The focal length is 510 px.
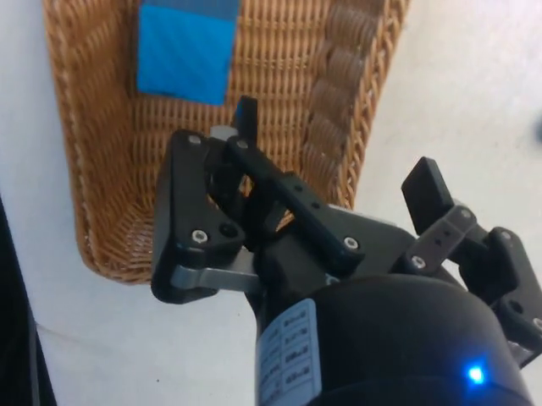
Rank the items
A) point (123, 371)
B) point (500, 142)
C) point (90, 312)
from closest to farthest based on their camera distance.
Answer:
point (500, 142), point (90, 312), point (123, 371)

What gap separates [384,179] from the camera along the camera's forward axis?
1.372 feet

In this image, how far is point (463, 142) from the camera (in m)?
0.398

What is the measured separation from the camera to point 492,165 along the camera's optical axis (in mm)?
411

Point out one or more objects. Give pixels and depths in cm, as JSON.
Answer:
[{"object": "blue cube", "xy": [187, 51], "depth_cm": 28.1}, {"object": "wicker basket", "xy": [94, 169], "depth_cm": 34.2}]

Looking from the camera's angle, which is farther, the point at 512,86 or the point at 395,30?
the point at 512,86

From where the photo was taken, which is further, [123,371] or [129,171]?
[123,371]

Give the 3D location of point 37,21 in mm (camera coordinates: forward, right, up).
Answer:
(338, -153, 124)

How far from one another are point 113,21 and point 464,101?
0.246 m

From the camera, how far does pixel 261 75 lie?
0.346m

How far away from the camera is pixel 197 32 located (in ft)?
0.902

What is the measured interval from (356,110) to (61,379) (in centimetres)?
47.0

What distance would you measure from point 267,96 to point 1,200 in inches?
9.53

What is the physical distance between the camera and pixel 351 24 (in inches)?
12.03

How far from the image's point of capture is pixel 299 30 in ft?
1.083

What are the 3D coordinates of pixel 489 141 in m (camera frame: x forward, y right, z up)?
(0.398, 0.166, 0.054)

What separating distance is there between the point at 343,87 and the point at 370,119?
1.07 inches

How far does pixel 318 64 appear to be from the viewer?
34.2 centimetres
